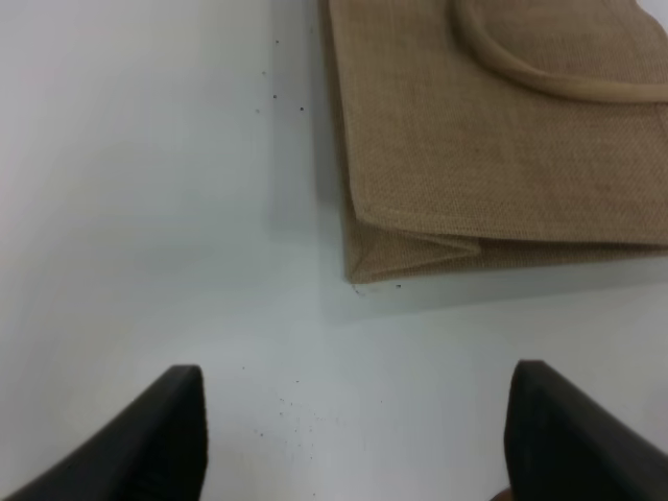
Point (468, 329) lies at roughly 36 cm from the camera.
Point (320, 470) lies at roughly 32 cm from the camera.
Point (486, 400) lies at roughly 34 cm from the camera.
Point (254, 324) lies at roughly 37 cm from the camera.
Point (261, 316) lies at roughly 37 cm from the camera.
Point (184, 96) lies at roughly 47 cm from the camera.
